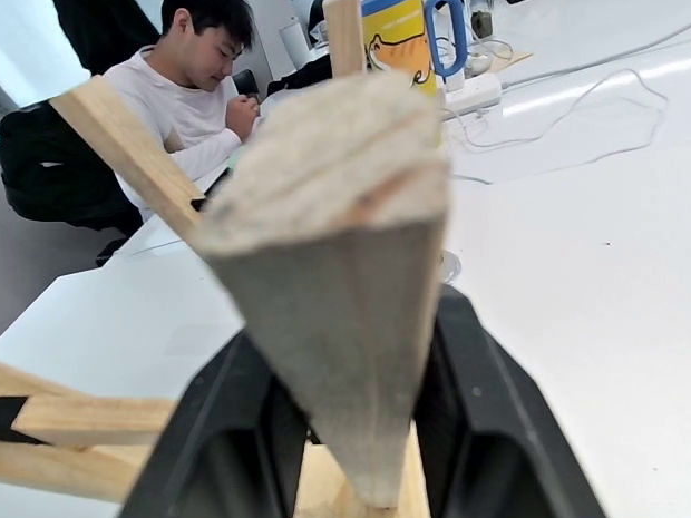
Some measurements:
How far is the spot at (354,431) from where the picture was taken?
a. 0.147 metres b. 0.070 metres
Answer:
b
I want to know how far the spot at (575,225) is from the camera.
a. 0.160 metres b. 0.309 metres
Answer:
b
What distance separates the spot at (605,103) from the camera?
a. 1.099 metres b. 1.730 metres c. 0.698 metres d. 0.444 metres
Answer:
d
The spot at (474,81) is how far from the camera?
a. 0.293 metres b. 0.204 metres c. 0.608 metres d. 0.422 metres
Answer:
c
Estimate how far from the lens the spot at (586,360) is.
a. 0.220 metres b. 0.424 metres
Answer:
a
the depth at the spot at (591,143)?
a. 0.210 metres b. 0.734 metres c. 0.392 metres d. 0.112 metres
Answer:
c
Camera-to-spot at (477,17) range?
a. 1.197 metres b. 0.851 metres
Answer:
b
